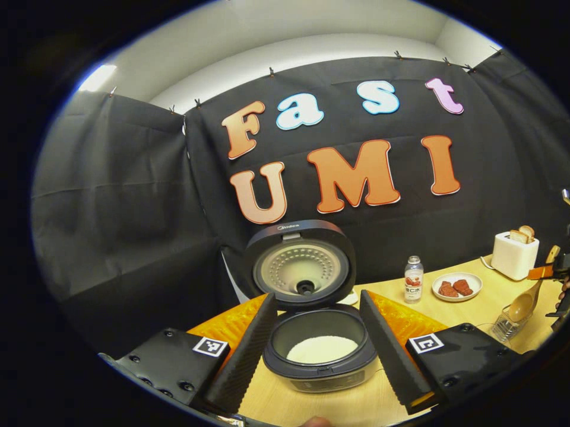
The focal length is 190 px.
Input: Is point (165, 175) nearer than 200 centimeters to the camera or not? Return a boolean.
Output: True
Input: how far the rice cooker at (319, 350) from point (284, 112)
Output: Around 103.0 centimeters
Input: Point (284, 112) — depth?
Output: Around 79.1 centimeters
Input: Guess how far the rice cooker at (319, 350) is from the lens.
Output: Around 34.3 centimeters
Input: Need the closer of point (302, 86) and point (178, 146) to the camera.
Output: Point (302, 86)
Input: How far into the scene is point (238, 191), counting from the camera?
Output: Around 94.5 centimeters
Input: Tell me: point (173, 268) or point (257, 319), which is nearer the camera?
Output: Point (257, 319)
